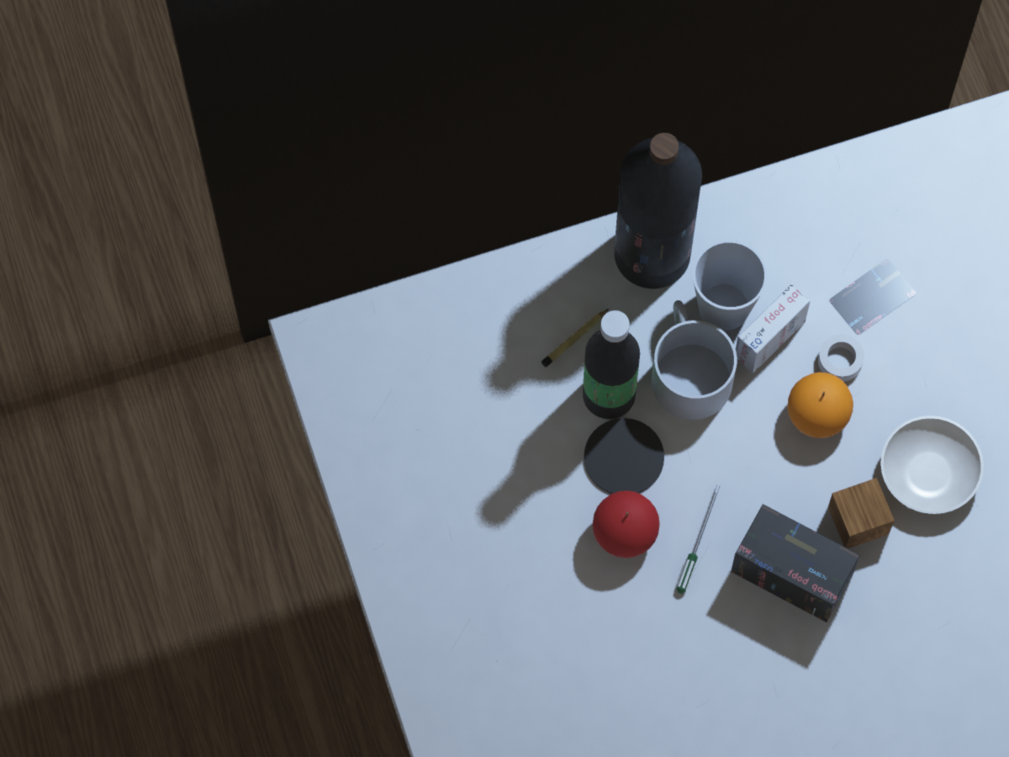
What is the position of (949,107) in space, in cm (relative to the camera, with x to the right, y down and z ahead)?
(62.8, -38.2, 463.9)

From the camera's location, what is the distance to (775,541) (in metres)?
3.580

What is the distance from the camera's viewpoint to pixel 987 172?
3801 mm

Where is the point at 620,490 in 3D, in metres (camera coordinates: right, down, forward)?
(0.130, 0.125, 3.672)

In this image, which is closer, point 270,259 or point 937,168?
point 937,168

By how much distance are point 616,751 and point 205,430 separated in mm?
1101

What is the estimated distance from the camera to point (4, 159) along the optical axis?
4616mm

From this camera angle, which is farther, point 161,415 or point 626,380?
point 161,415

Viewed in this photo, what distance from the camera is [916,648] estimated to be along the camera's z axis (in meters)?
3.616

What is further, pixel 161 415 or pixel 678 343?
pixel 161 415

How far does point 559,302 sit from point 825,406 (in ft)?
1.095

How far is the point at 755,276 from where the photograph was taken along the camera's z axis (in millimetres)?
3690

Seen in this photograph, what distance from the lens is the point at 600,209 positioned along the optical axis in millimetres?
4497

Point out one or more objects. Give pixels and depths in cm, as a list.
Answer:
- screwdriver (693, 556): 363.9 cm
- cup (728, 283): 374.9 cm

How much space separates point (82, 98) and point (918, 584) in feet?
5.198

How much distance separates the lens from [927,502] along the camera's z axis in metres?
3.664

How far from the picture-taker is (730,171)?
4.521 meters

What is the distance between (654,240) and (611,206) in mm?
888
